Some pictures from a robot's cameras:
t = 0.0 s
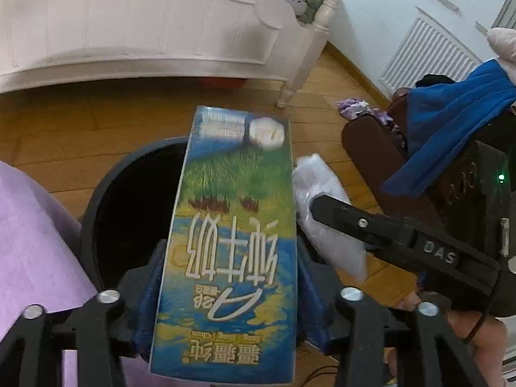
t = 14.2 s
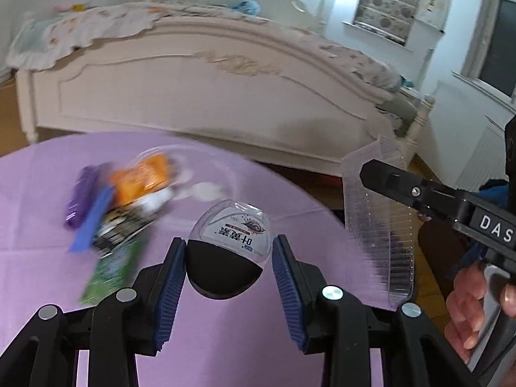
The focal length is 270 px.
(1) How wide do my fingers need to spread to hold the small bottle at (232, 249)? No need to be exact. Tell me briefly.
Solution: The small bottle at (232, 249) is roughly 0.04m across.
